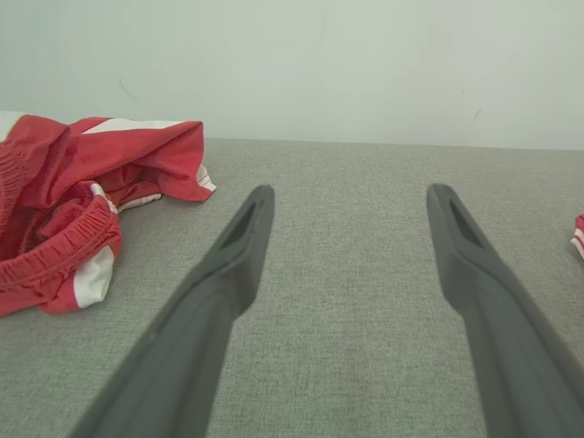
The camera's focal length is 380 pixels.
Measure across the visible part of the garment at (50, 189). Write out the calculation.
Real span ≈ 12.5 cm
Edge pixels: (50, 119), (50, 312)
Span in pixels = 312 - 119 = 193 px
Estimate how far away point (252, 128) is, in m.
0.636
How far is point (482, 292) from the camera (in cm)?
7.3
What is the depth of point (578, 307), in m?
0.246
